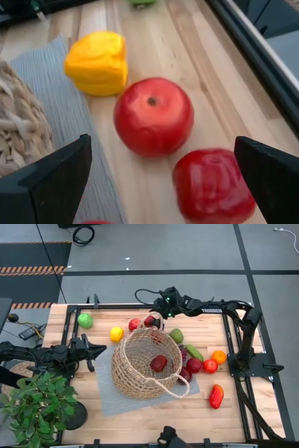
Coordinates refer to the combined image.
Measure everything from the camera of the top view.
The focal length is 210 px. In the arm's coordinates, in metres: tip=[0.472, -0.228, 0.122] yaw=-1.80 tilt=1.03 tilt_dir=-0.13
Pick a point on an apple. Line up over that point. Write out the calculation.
Apple: pixel (154, 116)
Going straight down, the gripper lands at: (176, 189)
Offset right in the image ≈ -0.013 m
Offset up in the image ≈ 0.051 m
Image right, in the arm's axes = (cos(yaw), sin(yaw)) = (cos(-1.80), sin(-1.80)) = (-0.227, -0.974)
Image up, in the arm's axes = (-sin(yaw), cos(yaw)) = (0.974, -0.227)
Move = offset right * image right + offset up * image up = -0.013 * (-0.227, -0.974) + 0.051 * (0.974, -0.227) = (0.053, 0.001) m
Target = tip + move = (0.472, -0.228) + (0.053, 0.001) = (0.525, -0.227) m
Distance to move = sqrt(0.053^2 + 0.001^2) = 0.053 m
Lined up to begin with (within 0.02 m)? 0.053 >= 0.02, so no
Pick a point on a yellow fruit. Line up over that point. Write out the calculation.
Yellow fruit: pixel (97, 61)
Going straight down, the gripper lands at: (176, 189)
Offset right in the image ≈ -0.078 m
Offset up in the image ≈ 0.140 m
Image right, in the arm's axes = (cos(yaw), sin(yaw)) = (cos(-1.80), sin(-1.80)) = (-0.227, -0.974)
Image up, in the arm's axes = (-sin(yaw), cos(yaw)) = (0.974, -0.227)
Move = offset right * image right + offset up * image up = -0.078 * (-0.227, -0.974) + 0.140 * (0.974, -0.227) = (0.154, 0.044) m
Target = tip + move = (0.472, -0.228) + (0.154, 0.044) = (0.626, -0.184) m
Distance to move = sqrt(0.154^2 + 0.044^2) = 0.160 m
Lined up to begin with (within 0.02 m)? 0.160 >= 0.02, so no
